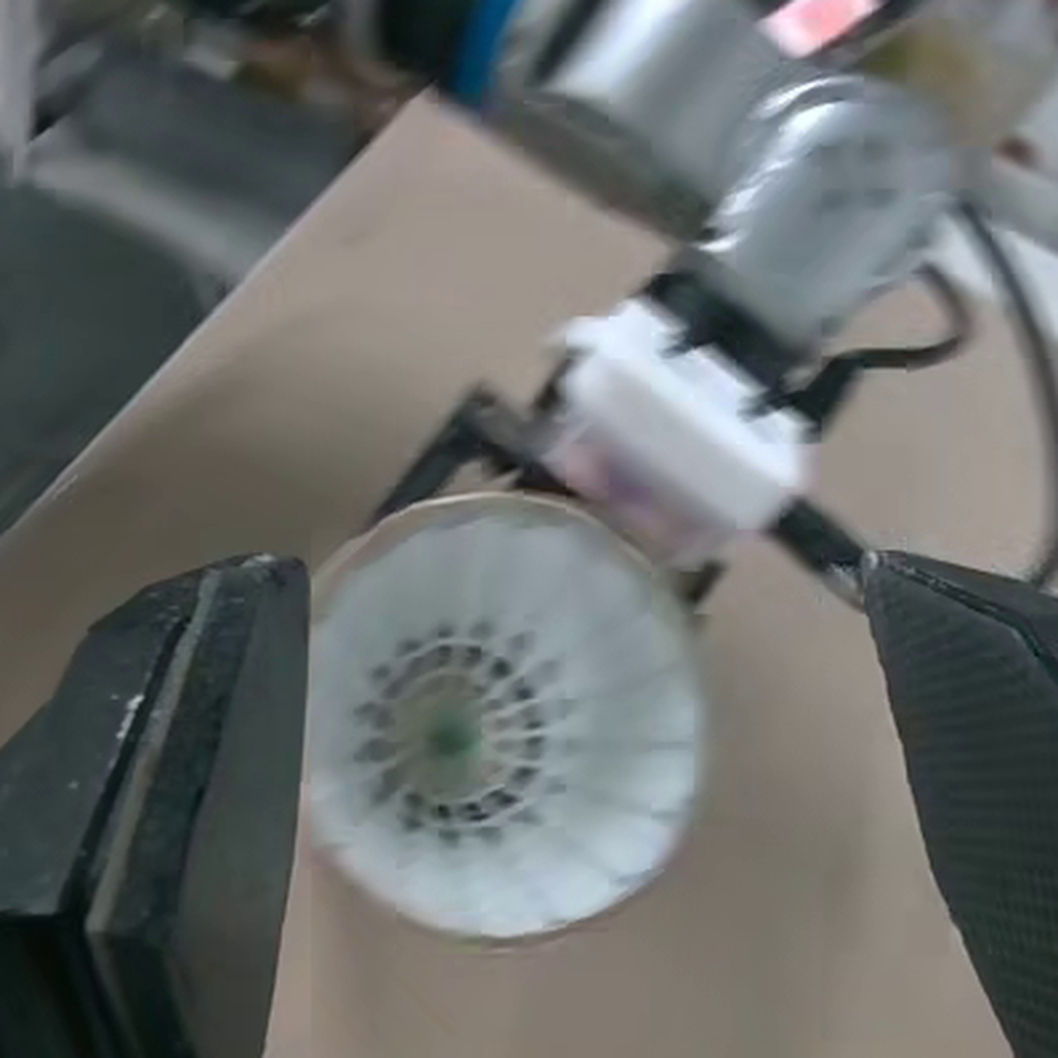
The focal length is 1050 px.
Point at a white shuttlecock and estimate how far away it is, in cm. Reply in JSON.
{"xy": [509, 700], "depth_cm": 19.0}
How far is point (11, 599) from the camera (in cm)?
29.2
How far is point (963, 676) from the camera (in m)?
0.083
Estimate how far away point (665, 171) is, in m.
0.265
